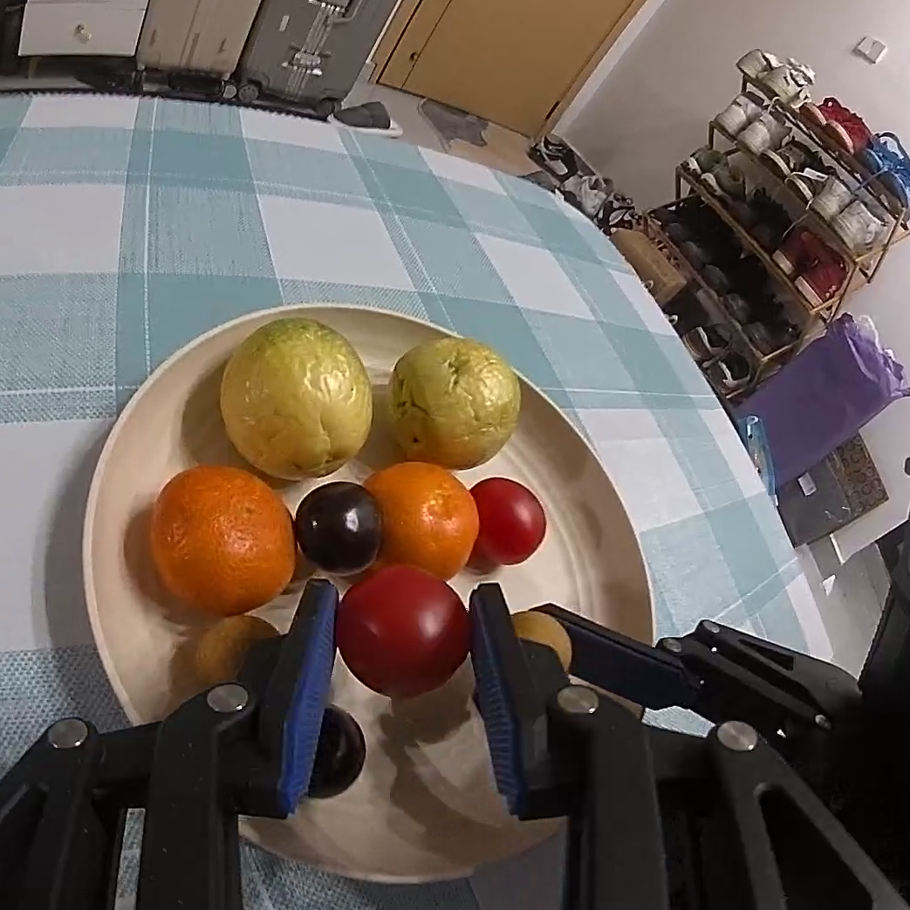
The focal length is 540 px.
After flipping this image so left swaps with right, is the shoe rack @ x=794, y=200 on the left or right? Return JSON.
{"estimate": "left"}
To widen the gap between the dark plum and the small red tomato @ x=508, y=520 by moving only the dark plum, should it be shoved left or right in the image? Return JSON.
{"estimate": "left"}
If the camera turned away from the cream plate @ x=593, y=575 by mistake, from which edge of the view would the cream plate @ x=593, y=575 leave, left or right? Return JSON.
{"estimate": "right"}
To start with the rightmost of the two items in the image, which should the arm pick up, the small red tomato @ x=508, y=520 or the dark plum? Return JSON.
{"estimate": "the small red tomato"}
